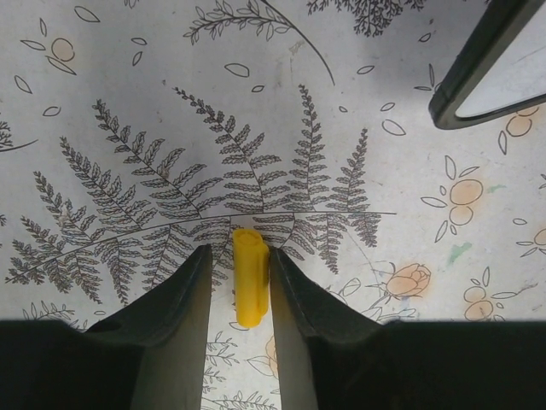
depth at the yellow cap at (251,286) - 14.7 cm
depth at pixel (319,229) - 14.9 cm
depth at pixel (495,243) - 15.8 cm
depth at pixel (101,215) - 14.0 cm
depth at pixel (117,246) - 14.5 cm
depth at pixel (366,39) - 12.4 cm
